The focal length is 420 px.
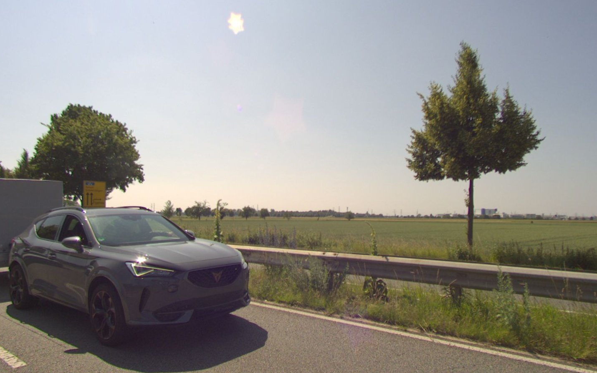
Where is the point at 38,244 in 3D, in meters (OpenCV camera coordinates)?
(-3.63, 0.79, 5.55)

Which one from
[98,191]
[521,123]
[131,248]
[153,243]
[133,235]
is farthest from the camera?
[98,191]

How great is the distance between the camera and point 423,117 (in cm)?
1976

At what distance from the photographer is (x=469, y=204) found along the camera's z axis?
65.5 feet

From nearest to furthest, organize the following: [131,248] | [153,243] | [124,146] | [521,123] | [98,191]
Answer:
[131,248] < [153,243] < [521,123] < [98,191] < [124,146]

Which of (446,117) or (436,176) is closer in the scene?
(446,117)

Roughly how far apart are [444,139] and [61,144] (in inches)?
1296

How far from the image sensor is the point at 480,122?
18048 millimetres

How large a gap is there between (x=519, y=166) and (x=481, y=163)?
215 centimetres

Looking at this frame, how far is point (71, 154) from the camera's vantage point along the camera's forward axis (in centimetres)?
3590

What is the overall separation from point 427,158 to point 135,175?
28.3 meters

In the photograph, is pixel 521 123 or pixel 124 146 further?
pixel 124 146

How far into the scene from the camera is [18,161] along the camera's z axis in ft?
185

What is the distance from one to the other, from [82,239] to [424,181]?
1778 centimetres

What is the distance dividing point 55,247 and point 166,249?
1739mm

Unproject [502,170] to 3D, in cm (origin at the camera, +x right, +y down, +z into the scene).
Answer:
(921, -69, 1960)

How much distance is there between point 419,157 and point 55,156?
32.2m

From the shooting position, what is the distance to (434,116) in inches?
753

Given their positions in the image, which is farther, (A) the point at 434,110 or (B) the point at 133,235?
(A) the point at 434,110

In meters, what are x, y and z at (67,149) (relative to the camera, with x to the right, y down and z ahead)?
(-20.46, -3.13, 35.75)

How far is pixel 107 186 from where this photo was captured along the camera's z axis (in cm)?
4281

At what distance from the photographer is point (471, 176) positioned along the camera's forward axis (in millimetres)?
18879

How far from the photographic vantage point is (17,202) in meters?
8.00
